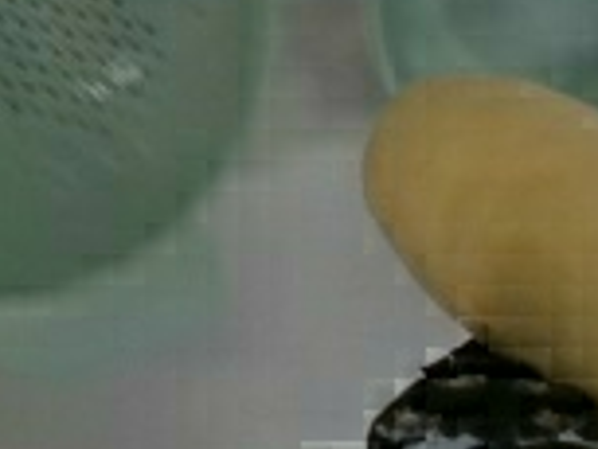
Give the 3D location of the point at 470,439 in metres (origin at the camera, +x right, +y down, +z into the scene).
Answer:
(0.017, 0.022, 0.122)

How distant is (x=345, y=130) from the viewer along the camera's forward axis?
0.403 meters

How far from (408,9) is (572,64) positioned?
0.185 feet

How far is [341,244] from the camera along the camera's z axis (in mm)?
403

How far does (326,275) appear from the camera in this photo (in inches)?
15.87

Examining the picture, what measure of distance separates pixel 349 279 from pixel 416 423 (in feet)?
0.903

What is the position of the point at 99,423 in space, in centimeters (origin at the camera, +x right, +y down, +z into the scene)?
(-6.6, 6.6, 41.1)

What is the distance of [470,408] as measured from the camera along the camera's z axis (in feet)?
0.431

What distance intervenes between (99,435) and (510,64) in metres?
0.182

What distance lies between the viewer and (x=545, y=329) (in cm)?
14.4

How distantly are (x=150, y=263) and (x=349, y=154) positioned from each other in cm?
7.6

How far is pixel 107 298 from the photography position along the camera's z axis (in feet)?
1.352

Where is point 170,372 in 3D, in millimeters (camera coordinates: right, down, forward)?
(-43, 49, 409)

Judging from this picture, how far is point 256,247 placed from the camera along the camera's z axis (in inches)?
16.00

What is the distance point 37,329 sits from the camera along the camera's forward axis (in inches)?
16.31

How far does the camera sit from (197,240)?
409mm
